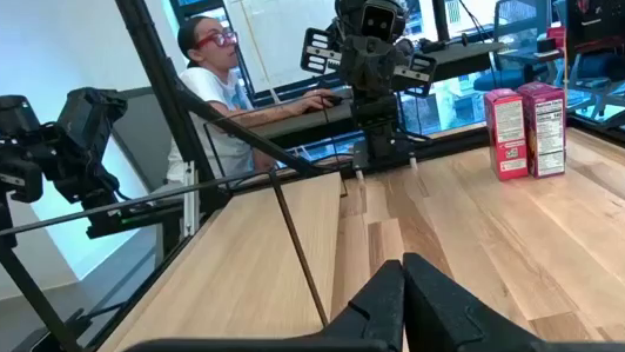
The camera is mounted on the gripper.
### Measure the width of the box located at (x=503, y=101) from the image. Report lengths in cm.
4.9 centimeters

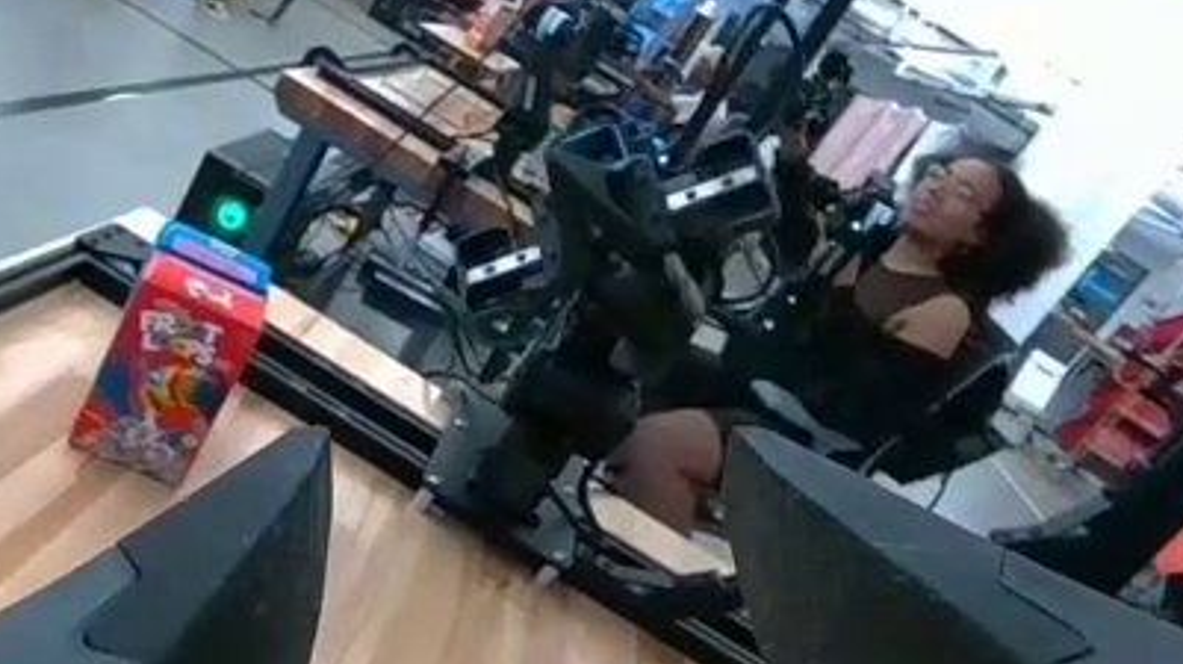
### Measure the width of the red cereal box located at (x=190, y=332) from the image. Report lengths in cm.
6.9 centimeters

